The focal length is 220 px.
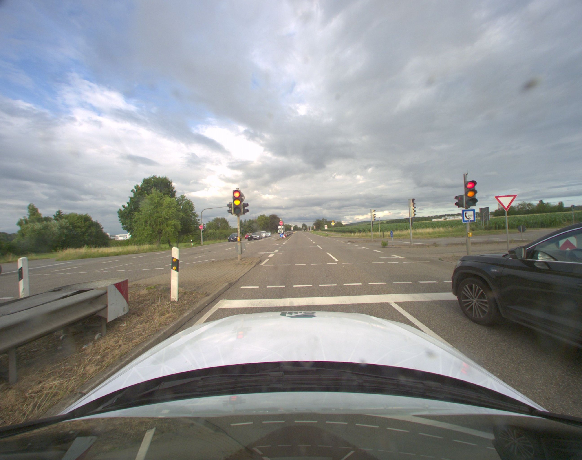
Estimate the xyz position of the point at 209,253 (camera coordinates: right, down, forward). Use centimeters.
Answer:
(-676, 194, 1724)

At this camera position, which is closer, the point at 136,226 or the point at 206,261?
the point at 206,261

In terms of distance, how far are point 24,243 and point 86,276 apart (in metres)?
87.2

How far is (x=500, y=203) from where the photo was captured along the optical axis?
10.2m

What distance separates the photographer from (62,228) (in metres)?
74.2

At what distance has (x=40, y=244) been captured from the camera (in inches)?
2588

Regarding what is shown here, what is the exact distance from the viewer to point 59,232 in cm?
6958

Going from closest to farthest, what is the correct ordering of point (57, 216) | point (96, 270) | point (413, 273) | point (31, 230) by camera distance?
point (413, 273) → point (96, 270) → point (31, 230) → point (57, 216)

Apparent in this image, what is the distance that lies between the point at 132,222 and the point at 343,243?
3172 cm

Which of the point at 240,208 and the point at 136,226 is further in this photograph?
the point at 136,226

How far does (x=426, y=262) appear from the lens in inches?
381

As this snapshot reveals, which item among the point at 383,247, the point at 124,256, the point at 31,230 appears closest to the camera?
the point at 383,247

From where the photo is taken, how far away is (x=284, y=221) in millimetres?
35236

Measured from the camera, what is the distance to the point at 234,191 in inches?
401

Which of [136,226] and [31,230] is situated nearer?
[136,226]

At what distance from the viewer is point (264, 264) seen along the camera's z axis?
10.1 metres

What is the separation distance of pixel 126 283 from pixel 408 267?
8615 millimetres

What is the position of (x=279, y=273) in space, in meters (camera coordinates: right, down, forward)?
(-0.55, 1.57, 7.79)

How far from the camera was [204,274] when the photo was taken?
25.5 feet

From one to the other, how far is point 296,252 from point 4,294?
1237 centimetres

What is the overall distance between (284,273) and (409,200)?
14170 millimetres

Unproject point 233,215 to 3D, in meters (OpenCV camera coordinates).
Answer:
(-3.02, -0.66, 10.71)

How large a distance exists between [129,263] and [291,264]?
11.3 meters
